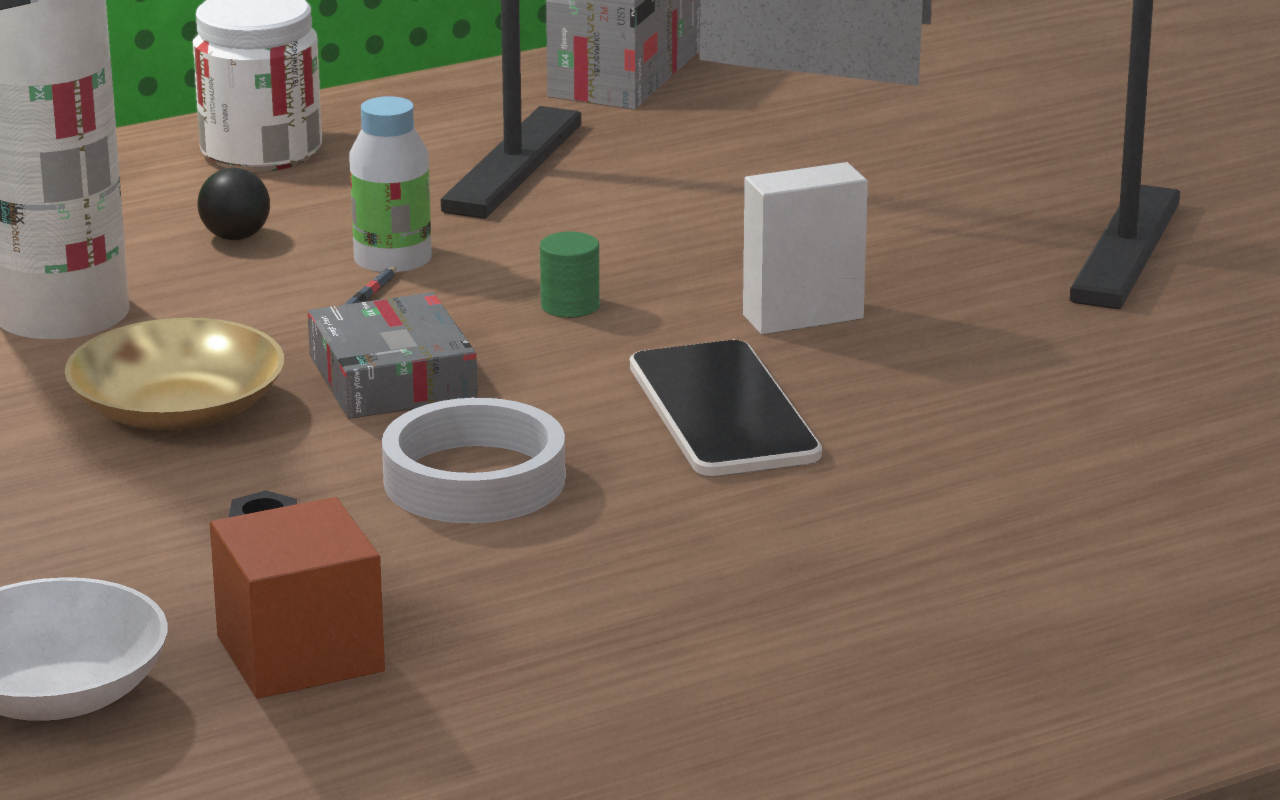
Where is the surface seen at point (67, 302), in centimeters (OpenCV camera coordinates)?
(-31.7, -5.4, 184.3)

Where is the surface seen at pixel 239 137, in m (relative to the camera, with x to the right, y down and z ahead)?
(-0.247, -0.162, 2.052)

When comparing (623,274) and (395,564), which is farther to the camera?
(623,274)

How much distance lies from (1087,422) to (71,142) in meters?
0.57

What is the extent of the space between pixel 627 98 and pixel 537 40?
528 mm

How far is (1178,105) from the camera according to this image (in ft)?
7.10

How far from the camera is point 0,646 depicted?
60.36 inches

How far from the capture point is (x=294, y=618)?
4.915ft

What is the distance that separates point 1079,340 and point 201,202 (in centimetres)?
51.9

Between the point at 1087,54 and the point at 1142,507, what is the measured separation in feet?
2.13

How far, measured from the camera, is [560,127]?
6.894 feet

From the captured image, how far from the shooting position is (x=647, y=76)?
7.123 ft

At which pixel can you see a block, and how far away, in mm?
[297,596], 1494 mm

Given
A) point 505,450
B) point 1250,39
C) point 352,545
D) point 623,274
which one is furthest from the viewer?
point 1250,39

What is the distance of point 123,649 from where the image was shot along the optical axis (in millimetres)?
1531

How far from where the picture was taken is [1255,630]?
1.56 metres

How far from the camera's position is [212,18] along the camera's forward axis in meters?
2.04

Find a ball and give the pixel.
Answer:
(233,203)

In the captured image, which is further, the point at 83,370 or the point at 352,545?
the point at 83,370
